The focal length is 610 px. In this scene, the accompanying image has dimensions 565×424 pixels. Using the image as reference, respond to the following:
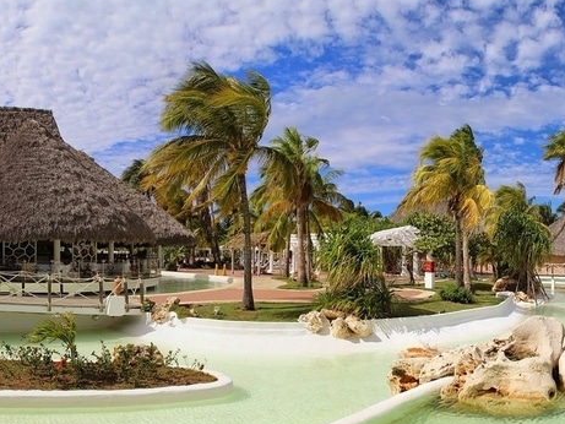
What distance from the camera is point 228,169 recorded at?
55.1ft

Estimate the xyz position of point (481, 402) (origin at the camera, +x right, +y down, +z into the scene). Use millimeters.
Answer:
(2885, 2769, 8671)

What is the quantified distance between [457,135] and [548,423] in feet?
57.2

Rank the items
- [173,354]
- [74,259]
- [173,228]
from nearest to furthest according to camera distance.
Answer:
[173,354], [74,259], [173,228]

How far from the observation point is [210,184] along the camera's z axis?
17330mm

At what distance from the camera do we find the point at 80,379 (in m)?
9.45

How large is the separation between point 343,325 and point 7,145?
15.7 metres

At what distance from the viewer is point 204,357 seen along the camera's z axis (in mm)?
13224

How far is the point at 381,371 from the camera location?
1190 cm

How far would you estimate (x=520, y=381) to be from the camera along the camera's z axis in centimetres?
887

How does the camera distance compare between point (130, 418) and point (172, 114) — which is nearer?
point (130, 418)

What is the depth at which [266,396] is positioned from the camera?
9.91 meters

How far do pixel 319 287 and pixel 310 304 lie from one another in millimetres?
7143

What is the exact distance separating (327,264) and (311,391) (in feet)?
19.0

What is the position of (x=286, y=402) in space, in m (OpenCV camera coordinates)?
(0.06, 3.02, 9.54)

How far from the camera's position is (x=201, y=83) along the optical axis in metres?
16.4

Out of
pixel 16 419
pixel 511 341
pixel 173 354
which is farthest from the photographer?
pixel 173 354

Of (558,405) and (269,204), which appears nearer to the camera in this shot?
(558,405)

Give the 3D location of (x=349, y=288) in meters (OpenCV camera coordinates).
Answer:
(1.74, 1.97, 15.54)

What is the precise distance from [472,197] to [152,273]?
42.7 feet

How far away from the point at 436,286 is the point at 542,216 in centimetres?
3806

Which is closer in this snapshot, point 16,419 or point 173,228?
point 16,419

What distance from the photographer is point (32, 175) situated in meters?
20.9
